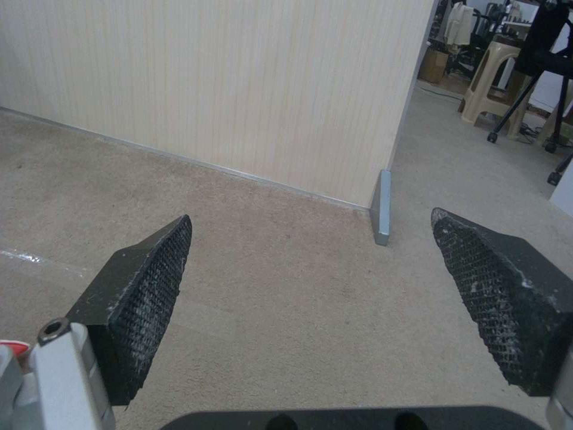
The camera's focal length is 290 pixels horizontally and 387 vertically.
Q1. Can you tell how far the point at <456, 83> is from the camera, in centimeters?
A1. 320.7 cm

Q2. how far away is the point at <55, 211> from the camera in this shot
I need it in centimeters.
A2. 66.3 cm

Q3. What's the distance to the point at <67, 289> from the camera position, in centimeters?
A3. 52.6 cm

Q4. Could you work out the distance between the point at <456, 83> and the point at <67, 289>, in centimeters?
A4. 371.8 cm

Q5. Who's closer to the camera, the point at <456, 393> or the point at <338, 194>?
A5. The point at <456, 393>

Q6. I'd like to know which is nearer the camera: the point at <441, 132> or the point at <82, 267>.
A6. The point at <82, 267>

